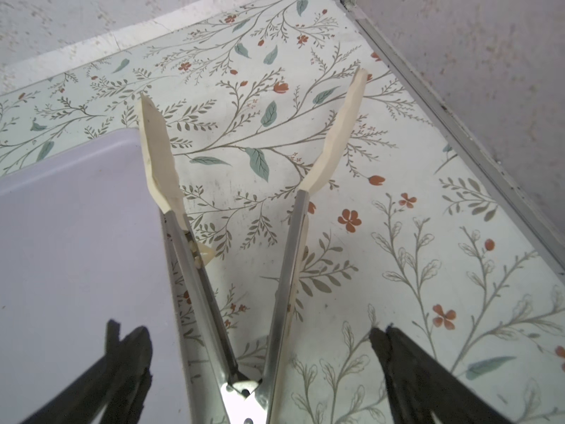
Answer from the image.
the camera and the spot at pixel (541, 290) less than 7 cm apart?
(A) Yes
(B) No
B
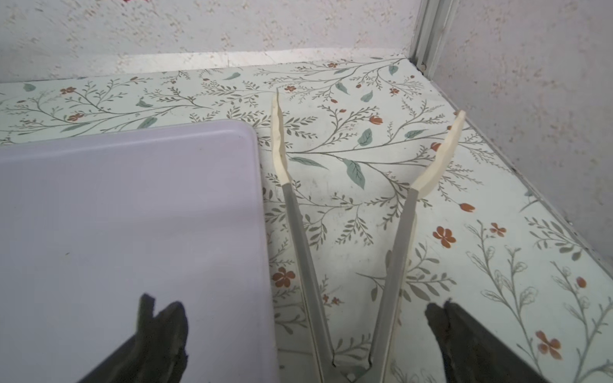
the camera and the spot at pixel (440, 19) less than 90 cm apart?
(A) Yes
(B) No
A
